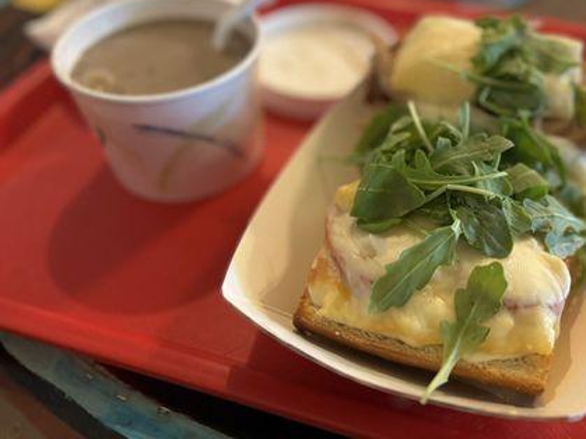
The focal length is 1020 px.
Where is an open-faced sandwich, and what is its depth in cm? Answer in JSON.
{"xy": [465, 204], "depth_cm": 35.6}
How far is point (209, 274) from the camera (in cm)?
41.5
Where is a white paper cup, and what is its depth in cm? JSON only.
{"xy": [169, 120], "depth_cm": 42.2}
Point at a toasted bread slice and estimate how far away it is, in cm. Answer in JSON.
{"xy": [428, 354], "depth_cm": 34.1}
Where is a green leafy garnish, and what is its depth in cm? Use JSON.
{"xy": [469, 319], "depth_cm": 33.1}
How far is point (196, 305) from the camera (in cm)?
40.0
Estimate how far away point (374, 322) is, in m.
0.341
